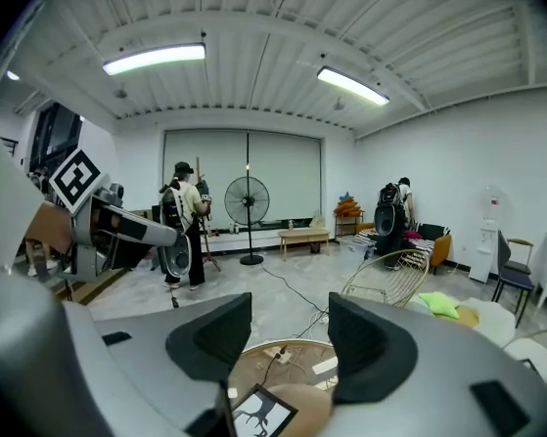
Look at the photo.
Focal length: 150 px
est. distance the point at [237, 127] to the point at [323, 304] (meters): 3.1
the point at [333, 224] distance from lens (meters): 3.2
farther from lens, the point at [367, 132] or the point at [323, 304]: point at [367, 132]
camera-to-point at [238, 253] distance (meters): 2.8
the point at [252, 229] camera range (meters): 3.0
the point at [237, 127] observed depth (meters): 2.6
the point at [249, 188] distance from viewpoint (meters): 2.2
